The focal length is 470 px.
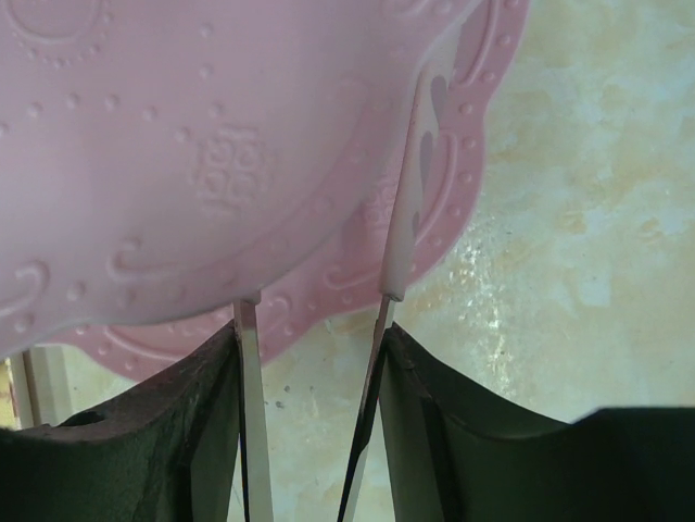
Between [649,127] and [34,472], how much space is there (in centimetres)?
21.4

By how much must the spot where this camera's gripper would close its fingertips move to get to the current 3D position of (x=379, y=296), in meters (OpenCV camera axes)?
(0.022, -0.009, 0.024)

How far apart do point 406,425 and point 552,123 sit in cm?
13.9

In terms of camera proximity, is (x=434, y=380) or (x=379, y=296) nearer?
(x=434, y=380)

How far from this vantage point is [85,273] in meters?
0.08

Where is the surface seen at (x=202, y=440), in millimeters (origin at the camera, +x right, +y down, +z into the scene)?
(-27, 33, 85)

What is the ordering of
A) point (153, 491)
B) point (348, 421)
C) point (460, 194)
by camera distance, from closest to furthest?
point (153, 491) → point (460, 194) → point (348, 421)

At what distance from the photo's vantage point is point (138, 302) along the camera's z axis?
0.08 meters

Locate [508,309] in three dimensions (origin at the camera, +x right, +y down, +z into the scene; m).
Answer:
(0.064, 0.019, 0.188)

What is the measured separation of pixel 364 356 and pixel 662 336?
0.12m

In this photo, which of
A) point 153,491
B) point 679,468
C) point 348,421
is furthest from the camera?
point 348,421

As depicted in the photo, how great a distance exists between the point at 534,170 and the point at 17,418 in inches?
9.09

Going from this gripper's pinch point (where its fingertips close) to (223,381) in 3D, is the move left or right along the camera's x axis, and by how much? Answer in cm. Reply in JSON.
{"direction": "left", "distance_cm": 1.8}

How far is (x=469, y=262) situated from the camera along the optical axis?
0.618ft

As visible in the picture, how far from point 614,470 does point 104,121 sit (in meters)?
0.08

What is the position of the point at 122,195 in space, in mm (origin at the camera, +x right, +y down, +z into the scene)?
(-38, -11, 77)

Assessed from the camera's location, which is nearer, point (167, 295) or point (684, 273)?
point (167, 295)

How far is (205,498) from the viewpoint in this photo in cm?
8.9

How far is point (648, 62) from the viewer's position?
0.18m

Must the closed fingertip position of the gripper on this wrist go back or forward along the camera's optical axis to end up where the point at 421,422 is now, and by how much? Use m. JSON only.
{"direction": "back", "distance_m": 0.064}

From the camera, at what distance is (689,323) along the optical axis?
0.608ft

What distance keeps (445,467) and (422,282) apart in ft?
0.40

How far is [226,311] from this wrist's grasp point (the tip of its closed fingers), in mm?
47

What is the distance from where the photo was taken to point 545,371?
0.618 ft

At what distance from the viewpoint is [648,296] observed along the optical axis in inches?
7.31

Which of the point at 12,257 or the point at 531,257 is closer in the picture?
the point at 12,257

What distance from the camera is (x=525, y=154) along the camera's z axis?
0.19 meters
